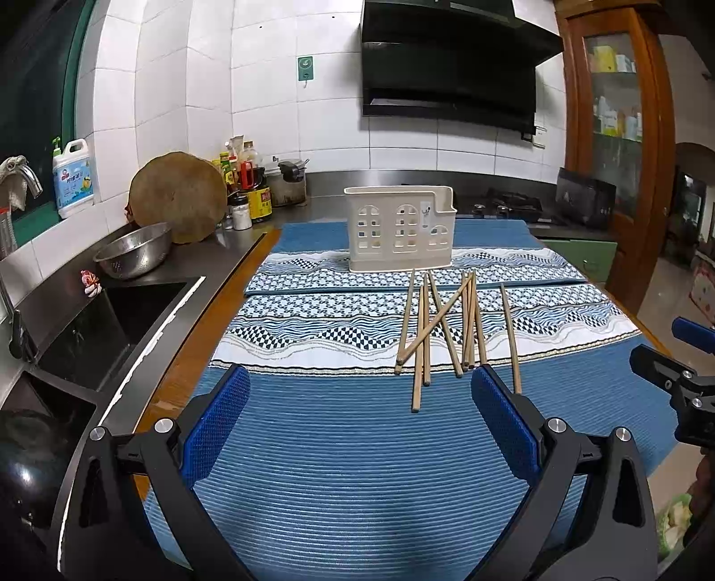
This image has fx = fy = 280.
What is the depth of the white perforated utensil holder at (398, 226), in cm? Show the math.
Physical size ~ 18.7 cm
Opposite edges: (348, 230), (454, 225)
Size in the image = sqrt((454 - 348)**2 + (230 - 225)**2) = 106 px
Depth = focal length * physical size / size in the image = 280 * 18.7 / 106 = 49.4 cm
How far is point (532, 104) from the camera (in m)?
0.96
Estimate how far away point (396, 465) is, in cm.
19.7
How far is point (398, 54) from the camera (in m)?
0.87
